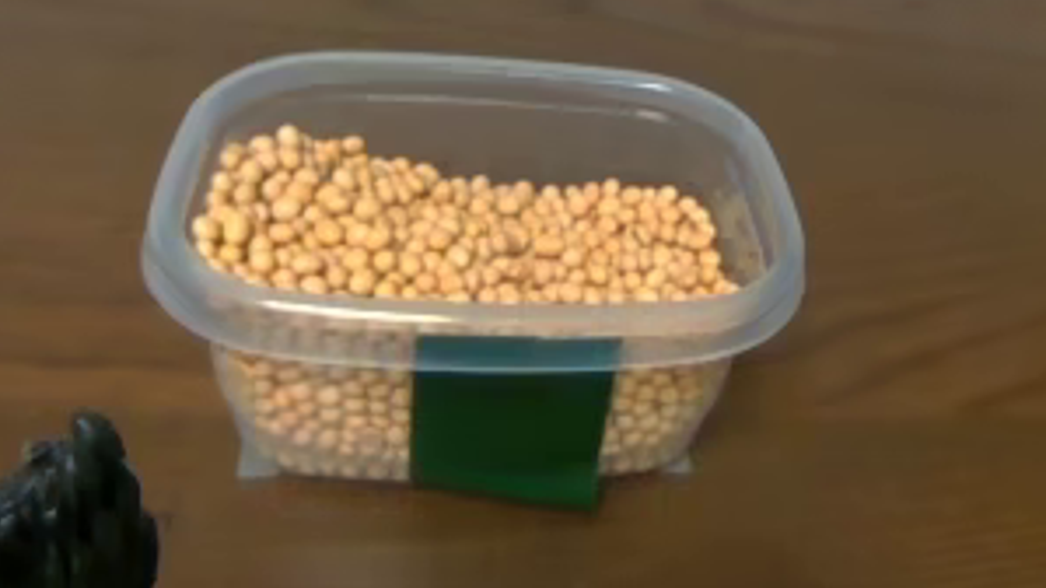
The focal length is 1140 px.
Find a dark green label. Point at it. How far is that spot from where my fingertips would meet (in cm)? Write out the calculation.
Where the fingertips would meet: at (690, 551), depth ≈ 9.5 cm
Dark green label: at (512, 390), depth ≈ 26.6 cm
Forward = object depth - fingertip depth = 26.6 - 9.5 = 17.1 cm
Right of the fingertips ≈ -4.2 cm
Down from the fingertips ≈ 2.5 cm
Straight-line distance = √(forward² + right² + down²) = √(17.1² + (-4.2)² + 2.5²) = 17.8 cm
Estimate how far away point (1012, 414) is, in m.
0.351
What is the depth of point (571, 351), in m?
0.257
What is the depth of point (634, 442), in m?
0.294
